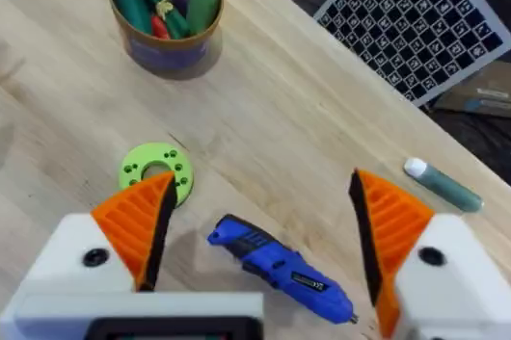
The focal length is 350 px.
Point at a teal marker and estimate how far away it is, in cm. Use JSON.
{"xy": [443, 184], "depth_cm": 54.7}
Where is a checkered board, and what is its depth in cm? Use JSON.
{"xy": [420, 35], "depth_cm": 143.3}
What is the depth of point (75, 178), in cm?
43.1
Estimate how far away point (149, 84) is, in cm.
49.1
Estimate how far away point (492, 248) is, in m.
0.569
